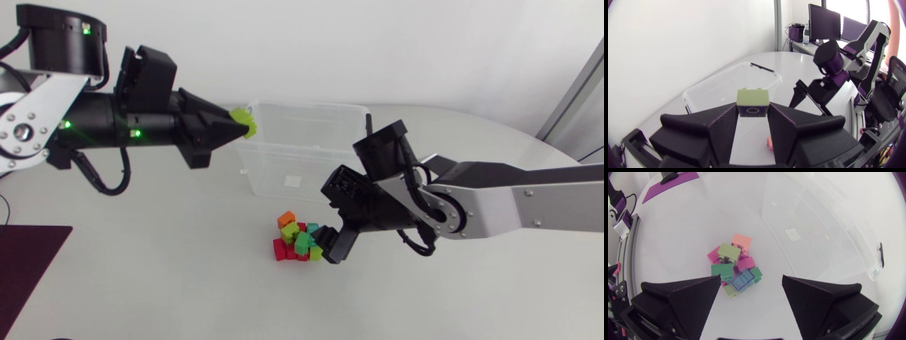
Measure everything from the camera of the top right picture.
Q1. Of the spot at pixel (745, 111) and the spot at pixel (750, 125), which has the smaller depth? Reply in plain English.
A1. That's the spot at pixel (745, 111).

Q2. Q: distance between the lime-green studded plastic duplo brick at (752, 99) and the spot at pixel (667, 109)? Reply in plain English.
A2. Around 0.62 m, point to point.

Q3. Estimate the true distance between the spot at pixel (750, 125) and the spot at pixel (745, 111). Reply in plain English.
A3. 0.31 m

